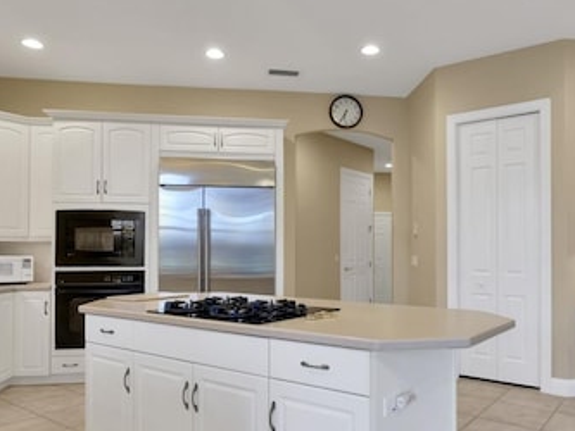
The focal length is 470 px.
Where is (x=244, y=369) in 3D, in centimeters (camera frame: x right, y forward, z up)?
(-17, 190, -63)

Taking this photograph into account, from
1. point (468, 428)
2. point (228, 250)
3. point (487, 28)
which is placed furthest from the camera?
point (228, 250)

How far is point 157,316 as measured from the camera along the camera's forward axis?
227cm

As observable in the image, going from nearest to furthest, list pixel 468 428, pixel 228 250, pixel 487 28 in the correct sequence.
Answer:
1. pixel 468 428
2. pixel 487 28
3. pixel 228 250

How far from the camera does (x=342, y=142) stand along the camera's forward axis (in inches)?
264

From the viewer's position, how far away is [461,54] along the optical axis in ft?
13.6

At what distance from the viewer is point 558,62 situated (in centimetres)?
377

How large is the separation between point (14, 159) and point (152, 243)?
1.48m

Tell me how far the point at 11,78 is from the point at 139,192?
1.88m

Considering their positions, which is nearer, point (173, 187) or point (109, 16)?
point (109, 16)

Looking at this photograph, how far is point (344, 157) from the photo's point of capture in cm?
675

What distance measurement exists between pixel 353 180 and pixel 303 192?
4.29 ft

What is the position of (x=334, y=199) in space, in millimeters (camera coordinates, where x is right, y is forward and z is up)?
(674, 6463, 212)

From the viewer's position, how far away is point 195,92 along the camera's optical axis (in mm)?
5249

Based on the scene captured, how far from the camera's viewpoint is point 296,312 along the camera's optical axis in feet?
7.03

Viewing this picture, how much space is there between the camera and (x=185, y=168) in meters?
4.55

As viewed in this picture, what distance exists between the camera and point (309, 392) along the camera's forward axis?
1.68 meters

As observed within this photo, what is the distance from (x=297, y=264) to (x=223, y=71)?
2.30 metres

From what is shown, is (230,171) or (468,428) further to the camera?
(230,171)

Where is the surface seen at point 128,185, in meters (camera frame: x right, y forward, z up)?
(-1.44, 4.58, 0.26)

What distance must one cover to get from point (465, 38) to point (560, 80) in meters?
0.86

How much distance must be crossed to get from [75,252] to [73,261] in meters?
0.08
